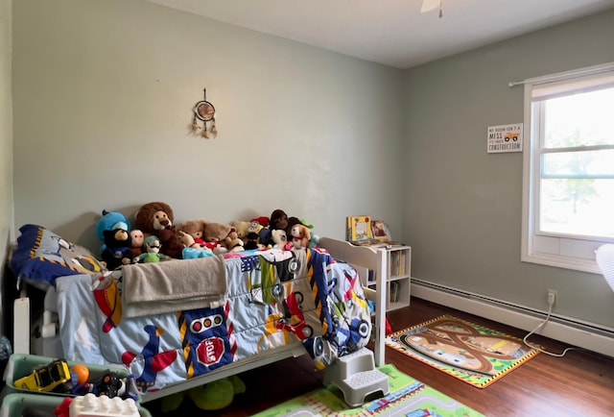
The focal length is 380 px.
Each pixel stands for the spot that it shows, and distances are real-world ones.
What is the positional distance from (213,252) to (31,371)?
4.29 feet

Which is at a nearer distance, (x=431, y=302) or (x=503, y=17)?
(x=503, y=17)

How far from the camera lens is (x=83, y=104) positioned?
2299 millimetres

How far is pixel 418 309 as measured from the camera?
3.54 metres

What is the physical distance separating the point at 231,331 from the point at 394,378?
1.09 metres

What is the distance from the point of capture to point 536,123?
300cm

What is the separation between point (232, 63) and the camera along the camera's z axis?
111 inches

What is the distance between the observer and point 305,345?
2.12m

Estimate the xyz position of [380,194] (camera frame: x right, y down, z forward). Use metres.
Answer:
(0.75, -0.14, 3.85)

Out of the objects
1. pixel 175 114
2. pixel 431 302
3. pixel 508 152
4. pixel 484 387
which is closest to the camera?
pixel 484 387

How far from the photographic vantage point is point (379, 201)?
385 cm

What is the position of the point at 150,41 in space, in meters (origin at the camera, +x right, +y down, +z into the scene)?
(-1.04, -1.10, 2.48)

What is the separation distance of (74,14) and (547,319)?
3884 mm

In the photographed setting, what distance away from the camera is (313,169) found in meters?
3.32

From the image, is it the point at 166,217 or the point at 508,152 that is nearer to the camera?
the point at 166,217

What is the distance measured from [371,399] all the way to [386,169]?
2361 mm

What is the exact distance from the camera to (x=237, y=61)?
2846 millimetres

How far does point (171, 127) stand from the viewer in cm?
260

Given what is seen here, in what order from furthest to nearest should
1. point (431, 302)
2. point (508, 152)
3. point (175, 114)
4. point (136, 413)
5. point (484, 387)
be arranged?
point (431, 302)
point (508, 152)
point (175, 114)
point (484, 387)
point (136, 413)

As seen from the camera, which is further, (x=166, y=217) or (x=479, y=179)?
(x=479, y=179)

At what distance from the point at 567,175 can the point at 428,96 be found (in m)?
1.46

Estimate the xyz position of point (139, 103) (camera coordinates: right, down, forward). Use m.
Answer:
(-1.10, -0.69, 2.47)

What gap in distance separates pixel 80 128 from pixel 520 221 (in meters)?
3.29
